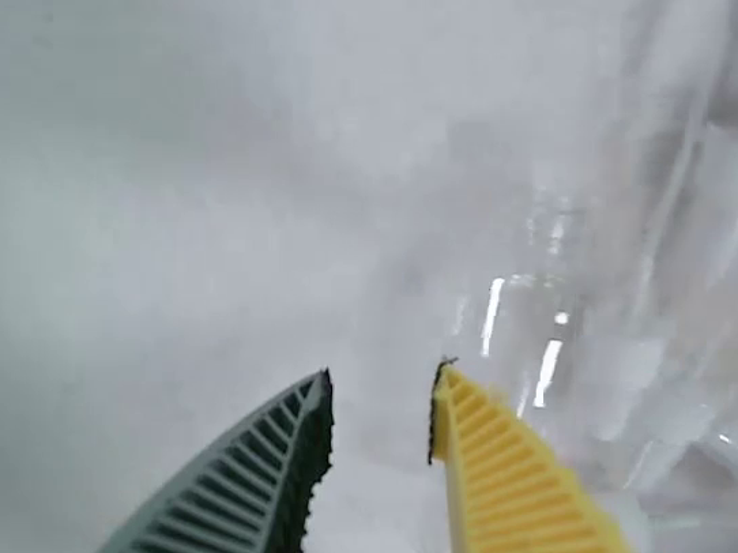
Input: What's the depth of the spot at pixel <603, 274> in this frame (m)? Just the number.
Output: 0.175
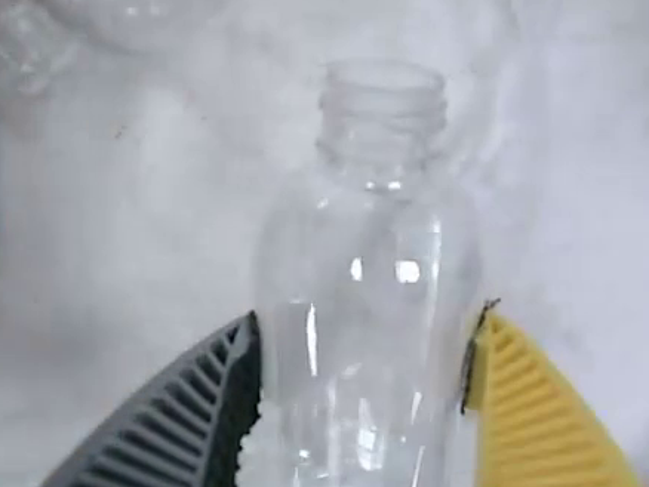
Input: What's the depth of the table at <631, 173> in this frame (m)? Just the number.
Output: 0.175
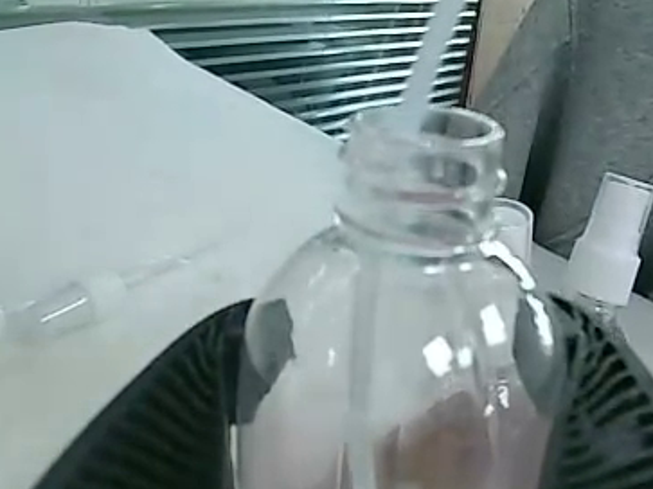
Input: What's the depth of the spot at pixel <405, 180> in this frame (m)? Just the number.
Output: 0.102
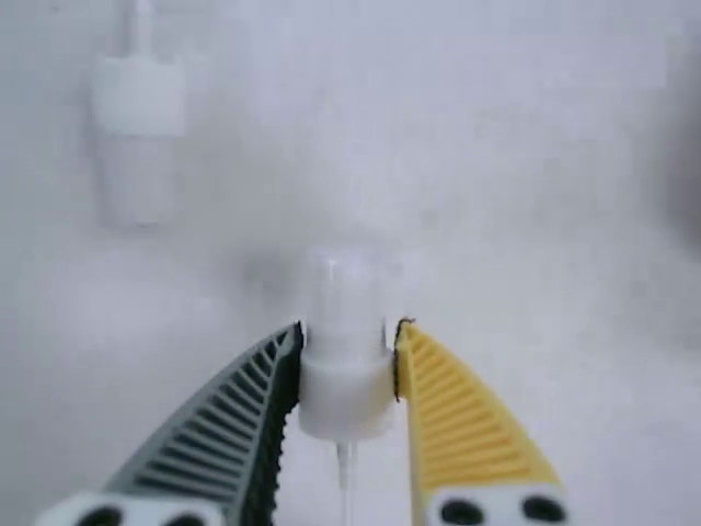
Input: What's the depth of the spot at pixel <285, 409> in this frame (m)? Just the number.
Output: 0.109
